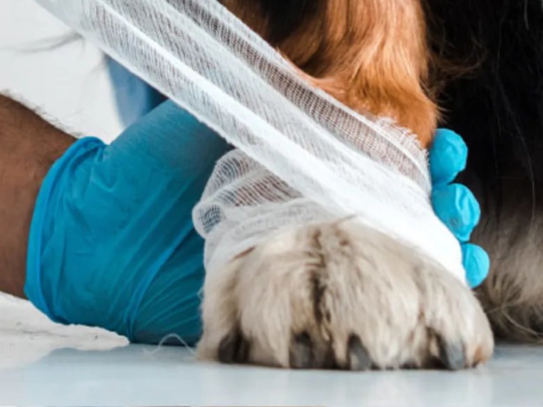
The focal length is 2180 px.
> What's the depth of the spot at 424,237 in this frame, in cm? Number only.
64.7
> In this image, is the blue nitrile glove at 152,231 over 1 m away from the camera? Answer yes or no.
No.
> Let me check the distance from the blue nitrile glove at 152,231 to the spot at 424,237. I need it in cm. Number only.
11.8
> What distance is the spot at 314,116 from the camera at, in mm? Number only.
672
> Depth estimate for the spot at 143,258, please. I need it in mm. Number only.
736
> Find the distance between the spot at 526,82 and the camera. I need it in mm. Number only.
735
